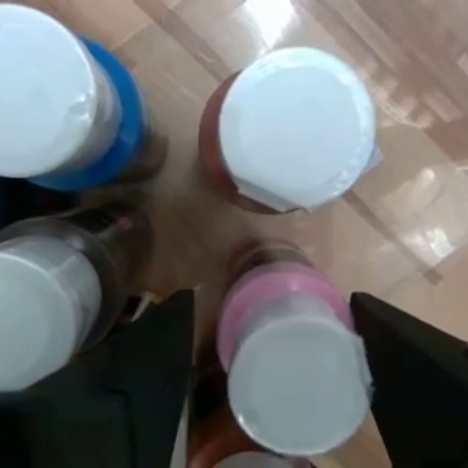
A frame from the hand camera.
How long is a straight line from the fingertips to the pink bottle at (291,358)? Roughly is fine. 4 centimeters.
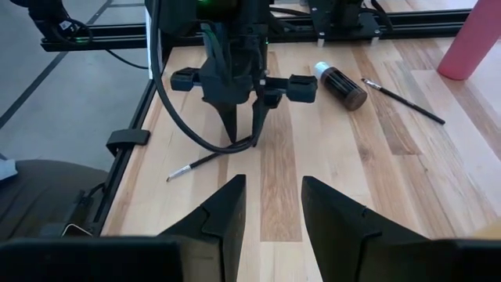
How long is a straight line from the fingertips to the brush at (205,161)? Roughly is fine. 25 centimeters.
